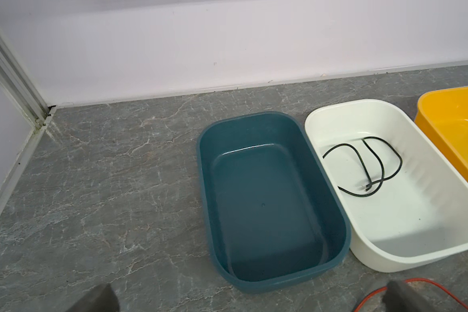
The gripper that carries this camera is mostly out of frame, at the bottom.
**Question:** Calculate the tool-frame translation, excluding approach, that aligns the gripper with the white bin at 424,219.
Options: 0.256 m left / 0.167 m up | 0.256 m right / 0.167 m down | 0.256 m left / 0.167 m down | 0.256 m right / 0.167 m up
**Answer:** 0.256 m right / 0.167 m down

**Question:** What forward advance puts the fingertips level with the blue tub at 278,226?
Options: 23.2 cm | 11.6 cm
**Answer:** 23.2 cm

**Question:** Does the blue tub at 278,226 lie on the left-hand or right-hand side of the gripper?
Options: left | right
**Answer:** right

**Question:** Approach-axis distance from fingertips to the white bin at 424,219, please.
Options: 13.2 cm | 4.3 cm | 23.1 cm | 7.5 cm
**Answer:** 23.1 cm

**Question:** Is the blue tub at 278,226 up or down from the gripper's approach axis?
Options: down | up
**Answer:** down

